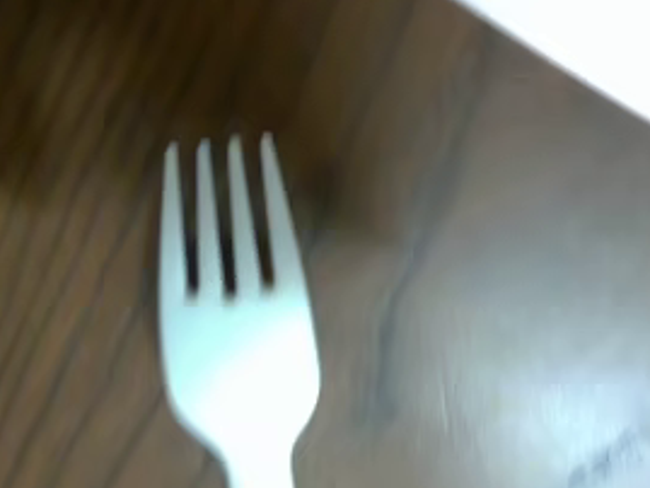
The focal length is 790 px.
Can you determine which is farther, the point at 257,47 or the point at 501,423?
the point at 501,423

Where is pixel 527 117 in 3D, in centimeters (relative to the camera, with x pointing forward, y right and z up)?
(12.8, 3.2, 2.0)

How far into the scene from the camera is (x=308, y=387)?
0.446 feet

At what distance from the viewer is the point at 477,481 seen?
0.149m

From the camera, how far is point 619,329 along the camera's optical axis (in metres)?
0.140

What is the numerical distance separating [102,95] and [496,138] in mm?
64

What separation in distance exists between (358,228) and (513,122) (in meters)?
0.030

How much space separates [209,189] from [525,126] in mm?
52

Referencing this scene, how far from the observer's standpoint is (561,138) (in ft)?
0.424

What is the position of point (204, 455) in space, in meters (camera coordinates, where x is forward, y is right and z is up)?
(0.147, -0.023, -0.040)

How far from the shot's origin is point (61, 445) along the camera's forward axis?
0.146 meters

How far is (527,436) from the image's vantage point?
5.76 inches

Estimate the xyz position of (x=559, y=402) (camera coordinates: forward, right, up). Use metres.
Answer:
(0.144, 0.042, -0.029)

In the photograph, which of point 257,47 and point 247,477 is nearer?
point 257,47

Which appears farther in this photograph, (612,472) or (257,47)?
(612,472)

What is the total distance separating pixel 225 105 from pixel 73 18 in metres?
0.027

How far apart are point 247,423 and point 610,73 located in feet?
0.268

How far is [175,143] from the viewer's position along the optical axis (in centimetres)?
12.8

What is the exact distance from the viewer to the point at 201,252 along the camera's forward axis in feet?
0.434

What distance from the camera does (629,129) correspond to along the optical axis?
12.9 centimetres

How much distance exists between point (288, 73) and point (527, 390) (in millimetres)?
70
